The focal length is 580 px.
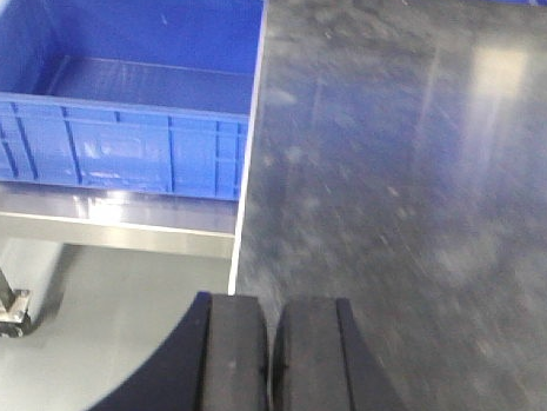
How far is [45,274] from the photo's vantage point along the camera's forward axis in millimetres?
1236

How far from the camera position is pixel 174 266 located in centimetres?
128.3

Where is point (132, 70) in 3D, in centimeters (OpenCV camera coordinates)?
(-25.6, -24.6, 105.4)

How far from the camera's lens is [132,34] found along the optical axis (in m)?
1.02

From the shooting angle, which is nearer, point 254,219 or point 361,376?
point 361,376

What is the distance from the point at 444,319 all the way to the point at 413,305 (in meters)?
0.02

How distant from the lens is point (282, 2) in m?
0.51

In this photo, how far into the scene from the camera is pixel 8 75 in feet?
2.91

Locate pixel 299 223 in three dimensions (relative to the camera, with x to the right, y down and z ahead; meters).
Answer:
(0.015, 0.010, 0.341)

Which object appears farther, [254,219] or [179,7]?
[179,7]

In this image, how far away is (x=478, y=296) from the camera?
317mm

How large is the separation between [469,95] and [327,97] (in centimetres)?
10.7

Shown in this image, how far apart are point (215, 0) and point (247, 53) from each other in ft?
0.36

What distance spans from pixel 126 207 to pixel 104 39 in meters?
0.36

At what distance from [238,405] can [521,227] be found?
0.31m

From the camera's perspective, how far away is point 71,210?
833mm

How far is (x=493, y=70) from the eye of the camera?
464 millimetres

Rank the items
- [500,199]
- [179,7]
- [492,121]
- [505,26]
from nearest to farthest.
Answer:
[500,199] < [492,121] < [505,26] < [179,7]

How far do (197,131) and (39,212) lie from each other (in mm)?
262

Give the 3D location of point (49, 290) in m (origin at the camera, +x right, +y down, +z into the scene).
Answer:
(-0.468, 0.178, 1.213)

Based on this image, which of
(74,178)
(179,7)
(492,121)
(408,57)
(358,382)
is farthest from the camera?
(179,7)

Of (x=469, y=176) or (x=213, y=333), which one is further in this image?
(x=469, y=176)

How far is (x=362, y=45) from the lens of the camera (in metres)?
0.47
